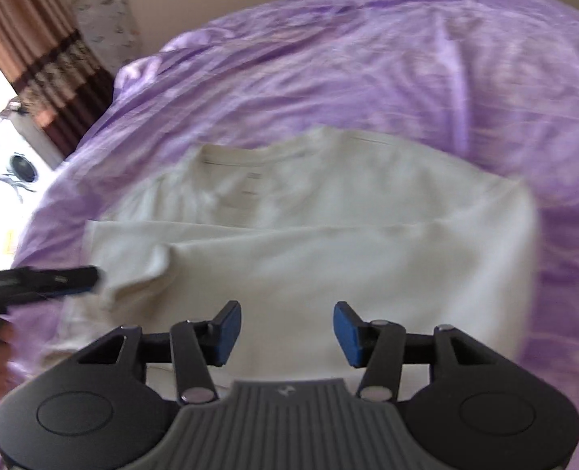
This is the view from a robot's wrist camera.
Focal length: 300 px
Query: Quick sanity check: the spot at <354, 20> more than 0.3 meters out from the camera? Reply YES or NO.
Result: YES
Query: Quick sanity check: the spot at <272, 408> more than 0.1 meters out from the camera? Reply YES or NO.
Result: NO
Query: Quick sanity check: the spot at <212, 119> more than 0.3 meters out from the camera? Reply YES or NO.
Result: YES
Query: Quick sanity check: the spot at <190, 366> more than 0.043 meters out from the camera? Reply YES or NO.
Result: YES
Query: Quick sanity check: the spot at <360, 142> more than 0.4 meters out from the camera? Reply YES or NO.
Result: NO
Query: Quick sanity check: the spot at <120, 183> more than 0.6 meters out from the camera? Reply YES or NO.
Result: NO
